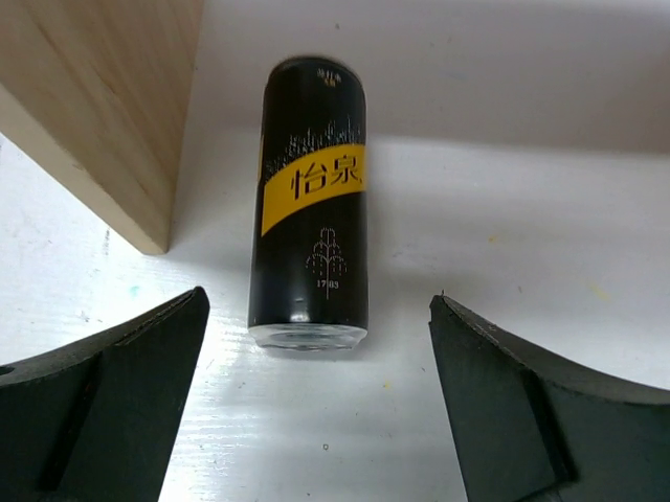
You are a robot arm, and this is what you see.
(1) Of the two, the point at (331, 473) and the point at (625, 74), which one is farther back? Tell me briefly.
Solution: It would be the point at (625, 74).
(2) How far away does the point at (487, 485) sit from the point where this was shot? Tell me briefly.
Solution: About 9.4 cm from the camera.
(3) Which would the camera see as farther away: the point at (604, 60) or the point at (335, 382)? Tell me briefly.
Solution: The point at (604, 60) is the more distant one.
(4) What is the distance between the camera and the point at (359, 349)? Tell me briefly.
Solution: About 22.3 cm.
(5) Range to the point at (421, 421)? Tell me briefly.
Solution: That's 21.4 cm.
